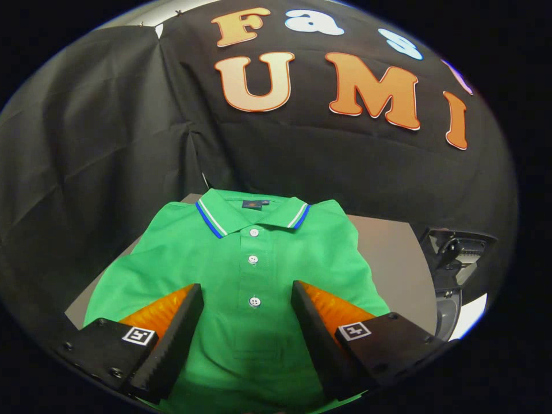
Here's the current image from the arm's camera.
**Does the camera see the grey table at <390, 252> from a shorter distance than the spot at pixel <233, 167>?**
yes

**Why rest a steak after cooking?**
Resting a steak helps it keep its juices when it is cut.

**What distance is the spot at pixel <232, 83> from the camera at? Measure in centimeters.**
63.9 centimeters

**Quick one: the spot at pixel <187, 160> or the spot at pixel <167, 133>, which is farther out from the camera?**
the spot at pixel <187, 160>

**From the camera's point of view, which is nearer: the spot at pixel <126, 121> or the spot at pixel <210, 338>?**
the spot at pixel <210, 338>

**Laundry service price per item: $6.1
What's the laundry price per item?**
The laundry service costs $6.1 per item.

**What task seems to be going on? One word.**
Folding

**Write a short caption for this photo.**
A gripper's two fingers reach over a garment laid flat in front of a black cloth backdrop with letters on it.

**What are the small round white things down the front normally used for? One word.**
Fastening

